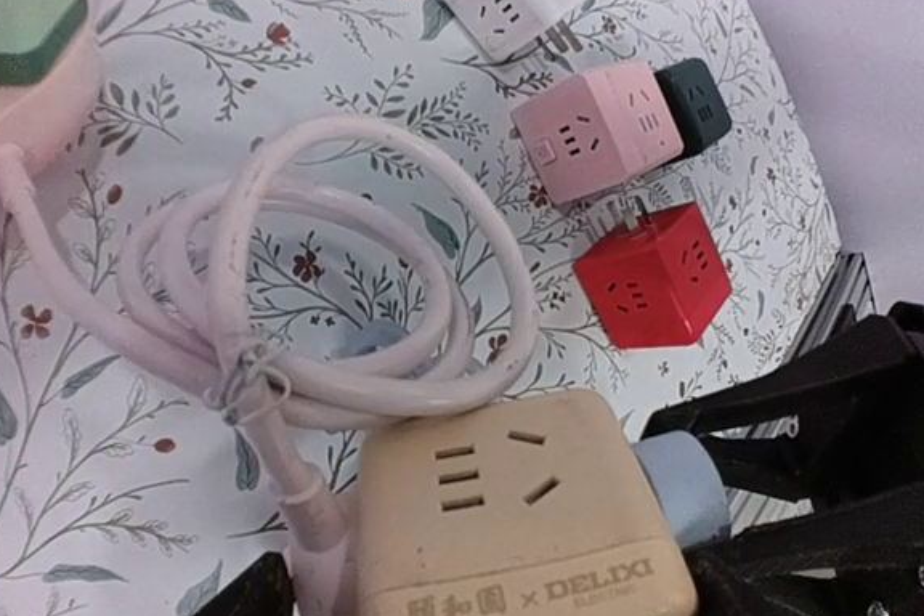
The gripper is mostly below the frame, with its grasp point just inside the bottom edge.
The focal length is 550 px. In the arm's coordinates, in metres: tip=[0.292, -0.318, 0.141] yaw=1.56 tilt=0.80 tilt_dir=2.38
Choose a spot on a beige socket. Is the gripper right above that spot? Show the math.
Beige socket: pixel (525, 575)
Where the gripper would land: (486, 590)
Offset right in the picture ≈ -0.005 m (measured parallel to the ground, though from here the point appears right of the landing spot)
Offset up in the picture ≈ 0.010 m
Picture right, in the arm's axes = (cos(yaw), sin(yaw)) = (cos(1.56), sin(1.56)) = (0.011, 1.000)
Picture up, in the arm's axes = (-sin(yaw), cos(yaw)) = (-1.000, 0.011)
Move = offset right × picture right + offset up × picture up = -0.005 × (0.011, 1.000) + 0.010 × (-1.000, 0.011) = (-0.010, -0.005) m
Goal = tip + move = (0.292, -0.318) + (-0.010, -0.005) = (0.282, -0.323) m
Length of the move = √((-0.010)² + (-0.005)²) = 0.011 m
Lined up (within 0.02 m)? 0.011 < 0.02, so yes
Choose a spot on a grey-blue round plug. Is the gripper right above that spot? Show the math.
Grey-blue round plug: pixel (677, 466)
Where the gripper would land: (486, 590)
Offset right in the picture ≈ 0.040 m
Offset up in the picture ≈ 0.021 m
Picture right, in the arm's axes = (cos(yaw), sin(yaw)) = (cos(1.56), sin(1.56)) = (0.011, 1.000)
Picture up, in the arm's axes = (-sin(yaw), cos(yaw)) = (-1.000, 0.011)
Move = offset right × picture right + offset up × picture up = 0.040 × (0.011, 1.000) + 0.021 × (-1.000, 0.011) = (-0.021, 0.040) m
Goal = tip + move = (0.292, -0.318) + (-0.021, 0.040) = (0.271, -0.278) m
Length of the move = √((-0.021)² + 0.040²) = 0.045 m
Lined up (within 0.02 m)? 0.045 ≥ 0.02, so no
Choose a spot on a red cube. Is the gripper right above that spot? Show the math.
Red cube: pixel (656, 281)
Where the gripper would land: (486, 590)
Offset right in the picture ≈ 0.164 m
Offset up in the picture ≈ 0.087 m
Picture right, in the arm's axes = (cos(yaw), sin(yaw)) = (cos(1.56), sin(1.56)) = (0.011, 1.000)
Picture up, in the arm's axes = (-sin(yaw), cos(yaw)) = (-1.000, 0.011)
Move = offset right × picture right + offset up × picture up = 0.164 × (0.011, 1.000) + 0.087 × (-1.000, 0.011) = (-0.085, 0.165) m
Goal = tip + move = (0.292, -0.318) + (-0.085, 0.165) = (0.207, -0.153) m
Length of the move = √((-0.085)² + 0.165²) = 0.186 m
Lined up (within 0.02 m)? 0.186 ≥ 0.02, so no
